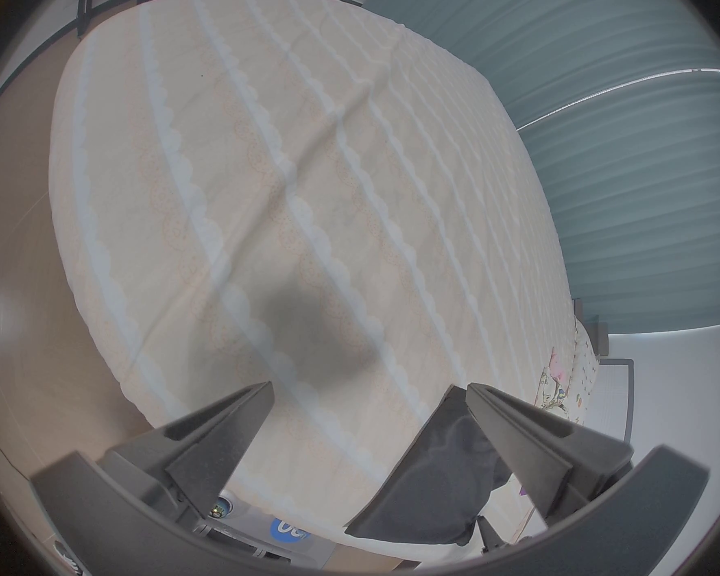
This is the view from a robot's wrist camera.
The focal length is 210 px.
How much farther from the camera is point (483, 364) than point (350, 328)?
10.8cm.
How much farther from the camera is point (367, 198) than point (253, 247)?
5.6cm.
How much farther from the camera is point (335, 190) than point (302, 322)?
2.5cm.
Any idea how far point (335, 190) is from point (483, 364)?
30.2cm.
